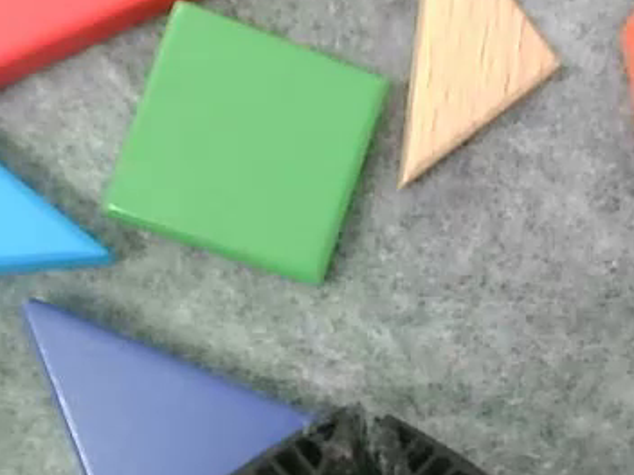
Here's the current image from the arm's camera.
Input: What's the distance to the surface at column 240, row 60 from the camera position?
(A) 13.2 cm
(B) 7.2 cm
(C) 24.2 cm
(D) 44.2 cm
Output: (A)
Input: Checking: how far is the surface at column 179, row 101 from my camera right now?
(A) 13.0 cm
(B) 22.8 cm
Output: (A)
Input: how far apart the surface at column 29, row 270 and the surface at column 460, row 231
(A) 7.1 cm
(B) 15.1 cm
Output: (A)
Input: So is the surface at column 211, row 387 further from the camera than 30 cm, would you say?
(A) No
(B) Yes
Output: (A)
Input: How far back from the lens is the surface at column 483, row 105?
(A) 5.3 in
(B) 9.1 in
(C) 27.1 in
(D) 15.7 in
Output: (A)
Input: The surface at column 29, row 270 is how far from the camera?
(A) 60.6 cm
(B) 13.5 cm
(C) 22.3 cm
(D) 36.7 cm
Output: (B)
